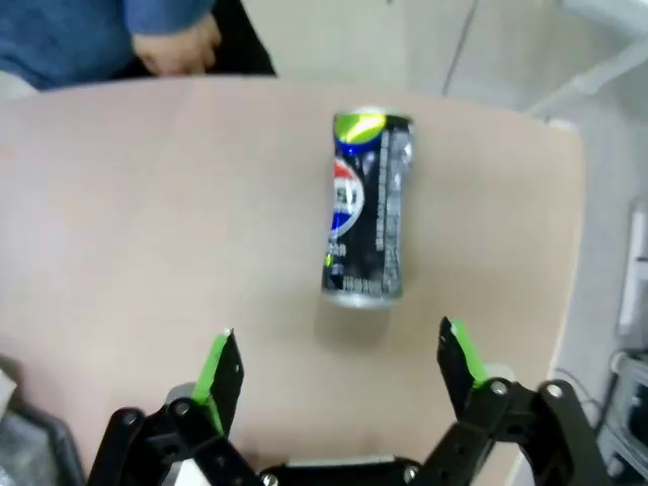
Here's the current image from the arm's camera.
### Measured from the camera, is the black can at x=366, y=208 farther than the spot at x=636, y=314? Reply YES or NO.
NO

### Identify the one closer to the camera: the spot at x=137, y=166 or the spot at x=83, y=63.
The spot at x=137, y=166

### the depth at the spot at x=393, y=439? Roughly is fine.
261 millimeters

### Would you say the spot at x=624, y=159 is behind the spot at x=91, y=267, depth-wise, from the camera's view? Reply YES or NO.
YES

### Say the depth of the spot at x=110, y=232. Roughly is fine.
275 millimeters

